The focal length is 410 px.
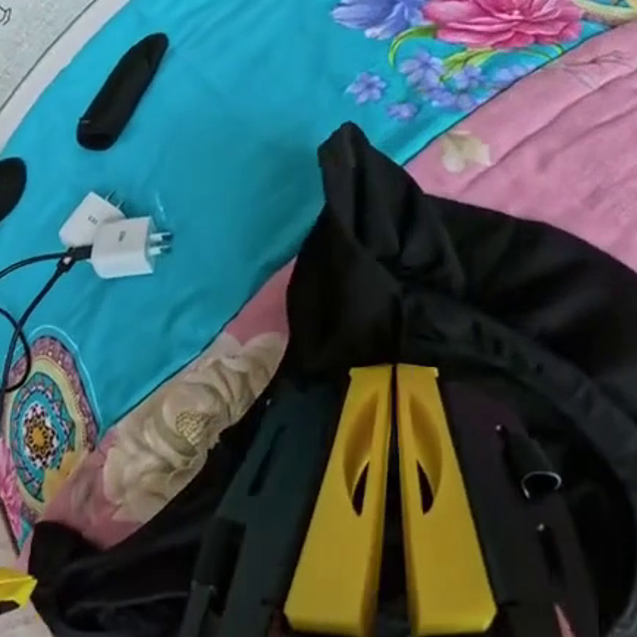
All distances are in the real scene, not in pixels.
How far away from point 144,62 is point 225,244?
0.30m

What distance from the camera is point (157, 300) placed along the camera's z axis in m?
0.36

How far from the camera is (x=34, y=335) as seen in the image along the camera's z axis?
415mm

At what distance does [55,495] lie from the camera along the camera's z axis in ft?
1.17

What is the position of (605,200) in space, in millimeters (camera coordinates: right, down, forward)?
(184, -83, 224)

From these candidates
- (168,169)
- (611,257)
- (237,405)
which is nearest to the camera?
(611,257)

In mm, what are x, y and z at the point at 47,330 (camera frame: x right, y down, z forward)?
(-296, 6, 403)

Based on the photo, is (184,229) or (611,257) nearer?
(611,257)

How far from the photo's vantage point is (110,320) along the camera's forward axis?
0.37m

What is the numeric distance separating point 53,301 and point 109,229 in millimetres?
118

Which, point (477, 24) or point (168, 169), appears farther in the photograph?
point (168, 169)

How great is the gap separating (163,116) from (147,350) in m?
0.25

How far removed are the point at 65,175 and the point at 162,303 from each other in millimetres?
265

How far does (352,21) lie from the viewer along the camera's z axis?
13.47 inches

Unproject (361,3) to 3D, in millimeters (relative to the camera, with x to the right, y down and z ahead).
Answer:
(30, -312, 346)

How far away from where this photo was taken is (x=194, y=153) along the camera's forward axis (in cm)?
37.9

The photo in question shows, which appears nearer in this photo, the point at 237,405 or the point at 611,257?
the point at 611,257

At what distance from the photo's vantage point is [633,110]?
0.745 feet

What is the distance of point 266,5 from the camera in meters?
0.39

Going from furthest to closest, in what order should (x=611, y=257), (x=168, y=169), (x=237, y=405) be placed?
(x=168, y=169)
(x=237, y=405)
(x=611, y=257)

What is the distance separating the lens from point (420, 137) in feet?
0.94

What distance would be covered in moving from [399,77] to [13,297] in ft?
1.61

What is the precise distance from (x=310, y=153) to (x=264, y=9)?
0.743ft
